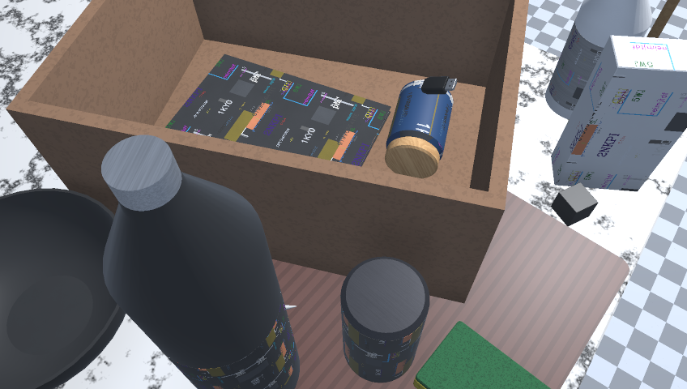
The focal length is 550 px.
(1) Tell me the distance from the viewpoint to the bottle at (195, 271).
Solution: 26.5 centimetres
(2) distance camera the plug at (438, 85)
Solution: 57.2 centimetres
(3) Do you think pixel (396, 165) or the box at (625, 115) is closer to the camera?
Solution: The box at (625, 115)
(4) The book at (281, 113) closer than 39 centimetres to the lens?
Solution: No
